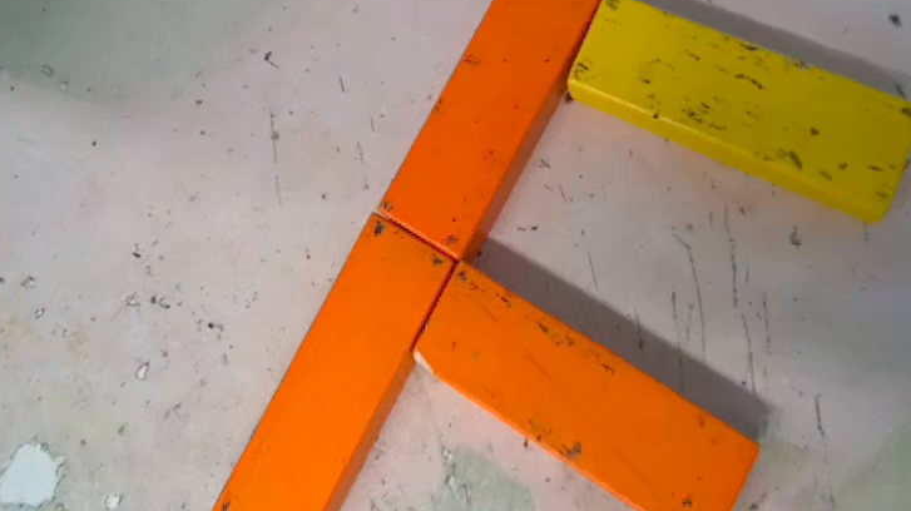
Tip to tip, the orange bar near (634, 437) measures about 8.8 centimetres.
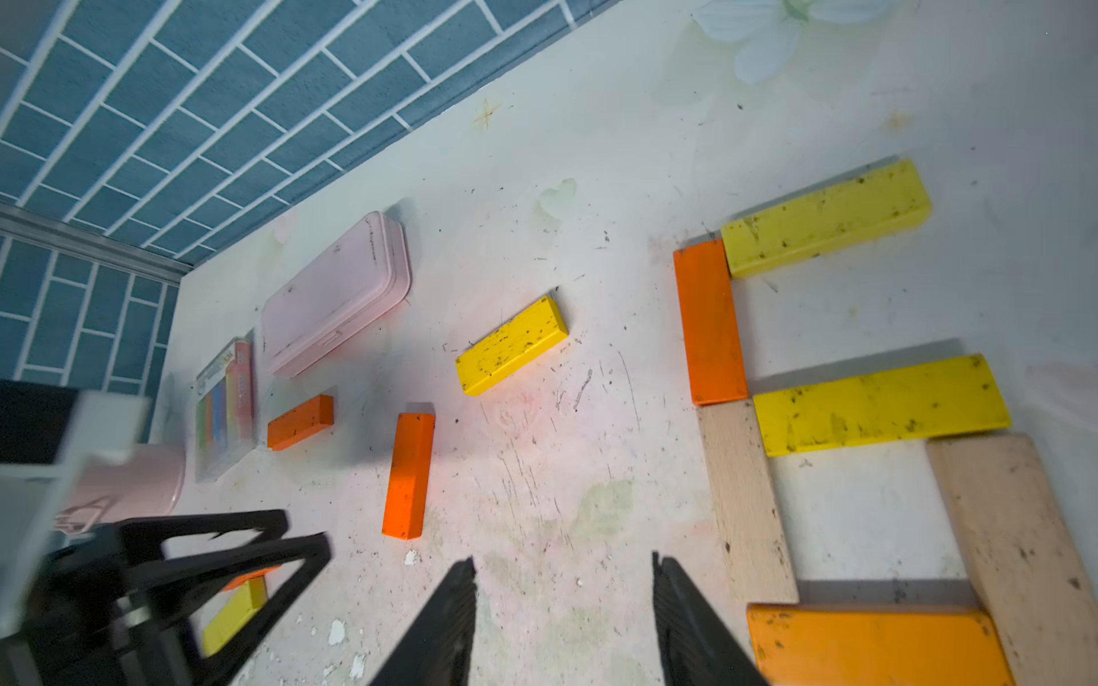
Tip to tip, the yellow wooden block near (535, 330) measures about 9.3 centimetres.
